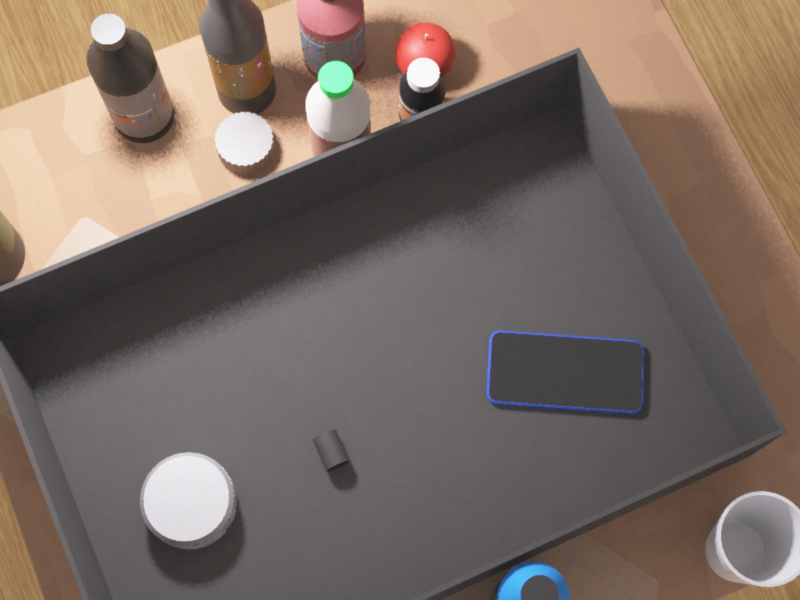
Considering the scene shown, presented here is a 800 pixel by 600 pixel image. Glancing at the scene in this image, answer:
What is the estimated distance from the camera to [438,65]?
1.335m

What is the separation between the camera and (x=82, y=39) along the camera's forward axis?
230.4cm

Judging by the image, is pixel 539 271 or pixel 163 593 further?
pixel 539 271

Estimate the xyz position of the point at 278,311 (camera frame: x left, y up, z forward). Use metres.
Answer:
(0.118, -0.011, 1.304)

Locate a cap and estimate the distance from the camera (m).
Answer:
[245,143], 1.328 m

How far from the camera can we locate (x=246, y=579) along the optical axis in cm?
123.1

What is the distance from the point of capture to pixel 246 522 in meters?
1.246

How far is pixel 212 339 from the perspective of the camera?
1.295m

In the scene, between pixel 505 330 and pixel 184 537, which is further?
pixel 505 330

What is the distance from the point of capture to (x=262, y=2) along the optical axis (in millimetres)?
2327

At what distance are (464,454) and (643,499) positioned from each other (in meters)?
0.185

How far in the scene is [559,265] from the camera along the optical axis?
1.319 meters

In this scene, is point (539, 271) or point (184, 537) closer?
point (184, 537)

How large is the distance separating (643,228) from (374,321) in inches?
10.73

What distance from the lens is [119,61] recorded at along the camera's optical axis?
1213 millimetres

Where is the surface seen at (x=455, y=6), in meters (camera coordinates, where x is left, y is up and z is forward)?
(-0.058, 0.306, 1.403)

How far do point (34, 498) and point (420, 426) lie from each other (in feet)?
1.203

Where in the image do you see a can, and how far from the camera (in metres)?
[188, 500], 1.216 metres

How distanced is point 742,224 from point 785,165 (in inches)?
38.25
